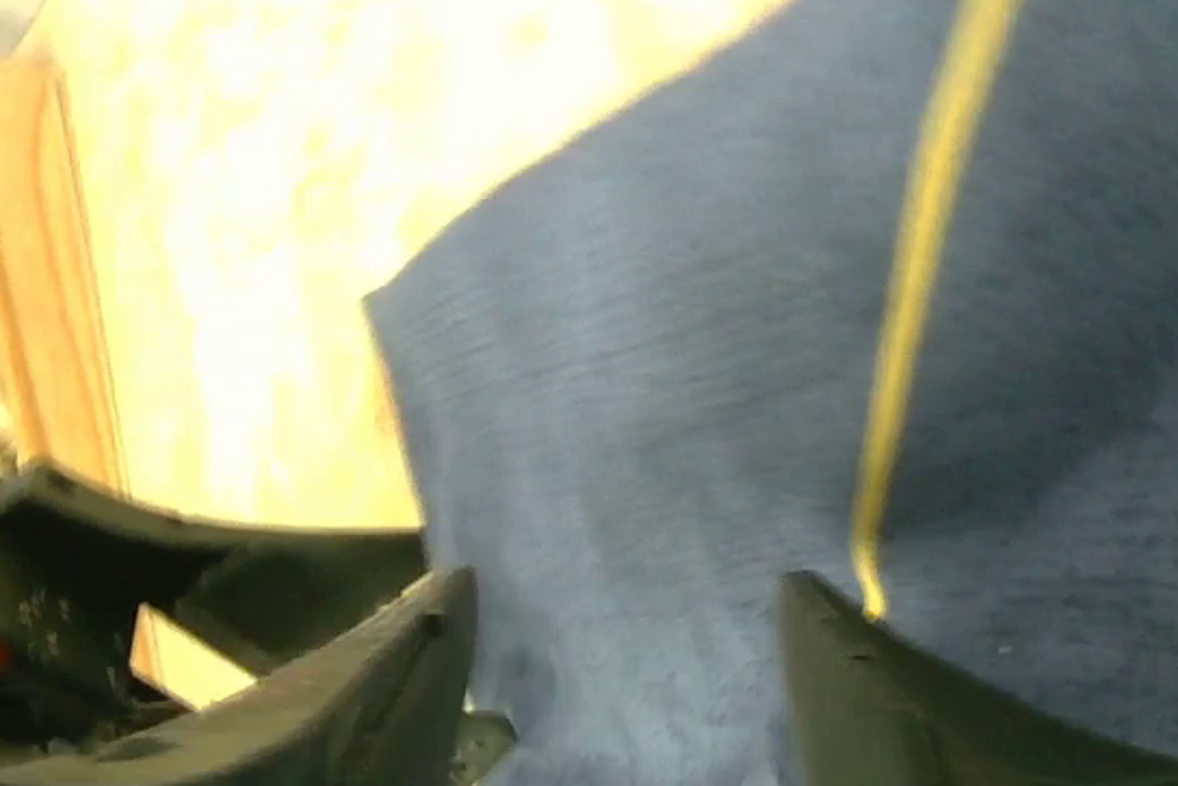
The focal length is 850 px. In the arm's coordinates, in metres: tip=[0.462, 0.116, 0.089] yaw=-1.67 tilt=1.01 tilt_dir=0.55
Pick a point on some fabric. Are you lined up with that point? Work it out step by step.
Fabric: at (631, 349)
Where the gripper would land, going straight down: (734, 553)
Offset right in the image: about -0.011 m
Offset up in the image: about 0.040 m
Image right, in the arm's axes = (cos(yaw), sin(yaw)) = (cos(-1.67), sin(-1.67)) = (-0.099, -0.995)
Image up, in the arm's axes = (-sin(yaw), cos(yaw)) = (0.995, -0.099)
Move = offset right * image right + offset up * image up = -0.011 * (-0.099, -0.995) + 0.040 * (0.995, -0.099) = (0.041, 0.007) m
New position = tip + move = (0.462, 0.116) + (0.041, 0.007) = (0.503, 0.123) m
Length of the move = sqrt(0.041^2 + 0.007^2) = 0.042 m
Lined up (within 0.02 m)? 0.042 >= 0.02, so no
